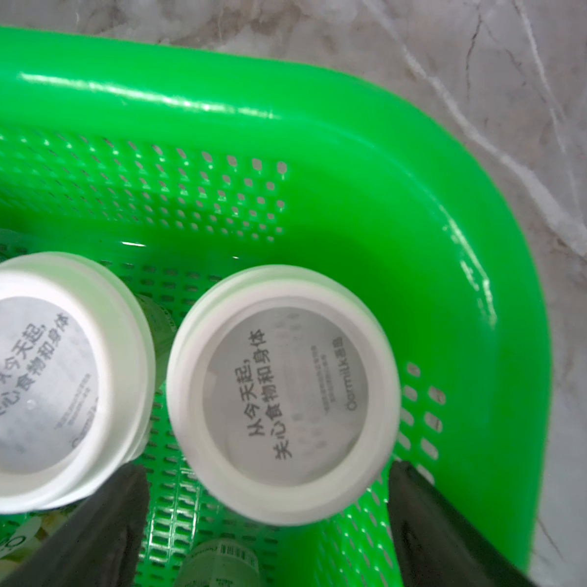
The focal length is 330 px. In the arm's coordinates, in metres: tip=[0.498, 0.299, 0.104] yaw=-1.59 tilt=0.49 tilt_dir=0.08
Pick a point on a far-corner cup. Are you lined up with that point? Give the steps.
Far-corner cup: pixel (283, 396)
Going straight down, the gripper lands at: (269, 476)
Error right in the picture ≈ 0.004 m
Error up in the picture ≈ 0.022 m
Picture right, in the arm's axes = (cos(yaw), sin(yaw)) = (cos(-1.59), sin(-1.59)) = (-0.019, -1.000)
Picture up, in the arm's axes = (-sin(yaw), cos(yaw)) = (1.000, -0.019)
Move = error right × picture right + error up × picture up = 0.004 × (-0.019, -1.000) + 0.022 × (1.000, -0.019) = (0.022, -0.004) m
New position = tip + move = (0.498, 0.299) + (0.022, -0.004) = (0.520, 0.295) m
Distance to move = √(0.022² + (-0.004)²) = 0.022 m
Lined up (within 0.02 m)? 0.022 ≥ 0.02, so no
